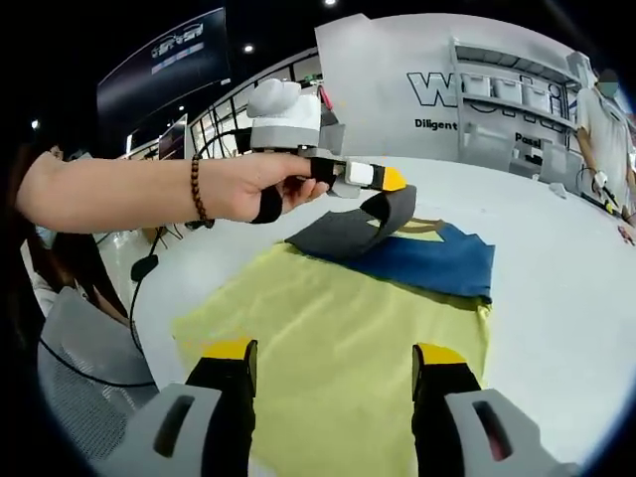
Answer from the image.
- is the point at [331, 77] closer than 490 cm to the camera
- yes
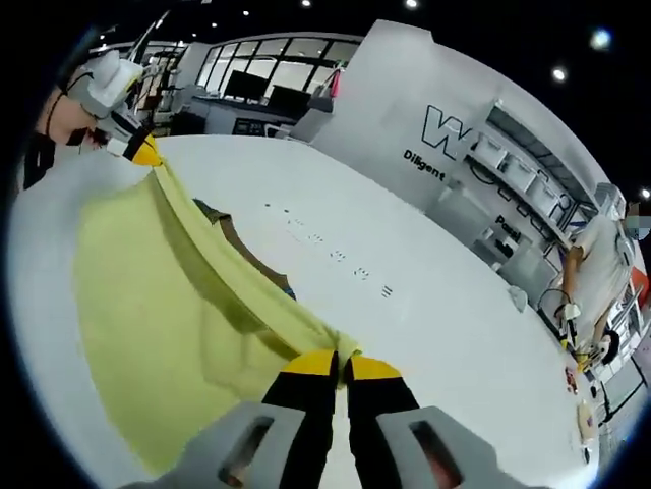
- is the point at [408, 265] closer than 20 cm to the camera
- no
